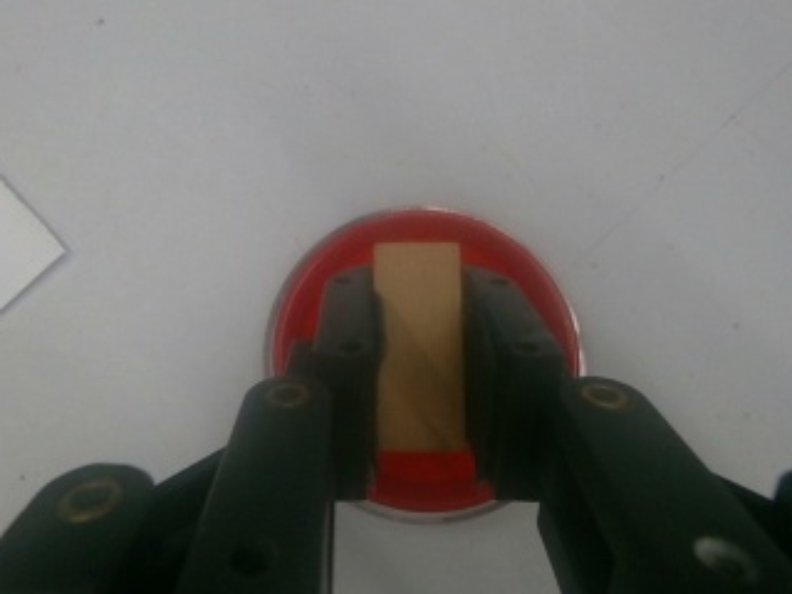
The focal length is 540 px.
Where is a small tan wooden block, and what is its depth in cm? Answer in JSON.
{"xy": [414, 266], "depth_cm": 9.9}
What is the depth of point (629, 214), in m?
0.161
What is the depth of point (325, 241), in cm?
15.3
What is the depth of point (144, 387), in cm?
14.4
